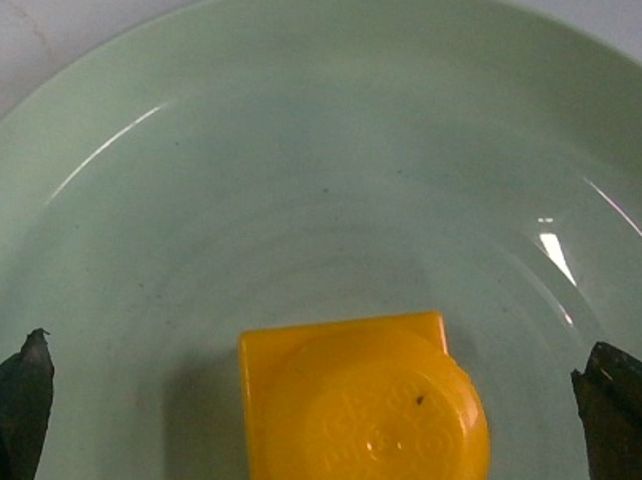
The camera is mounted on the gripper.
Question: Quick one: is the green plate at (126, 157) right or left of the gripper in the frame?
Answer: left

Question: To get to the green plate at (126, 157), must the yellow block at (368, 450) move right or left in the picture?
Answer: left

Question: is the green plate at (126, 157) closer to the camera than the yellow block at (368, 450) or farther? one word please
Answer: farther

